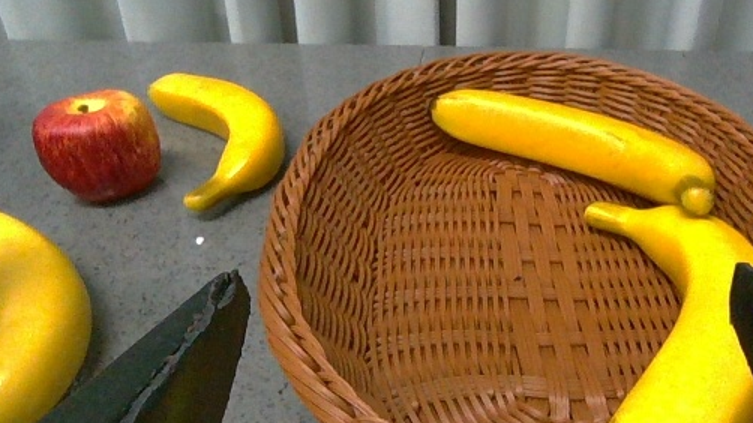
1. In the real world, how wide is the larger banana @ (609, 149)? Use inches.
1.5 in, roughly.
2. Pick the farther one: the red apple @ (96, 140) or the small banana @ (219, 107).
The small banana lies farther out.
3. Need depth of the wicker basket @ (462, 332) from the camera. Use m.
Looks like 0.282 m.
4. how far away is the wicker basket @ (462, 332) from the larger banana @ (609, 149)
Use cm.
About 14.8 cm, straight-line.
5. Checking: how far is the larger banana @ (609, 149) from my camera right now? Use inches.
14.1 in.
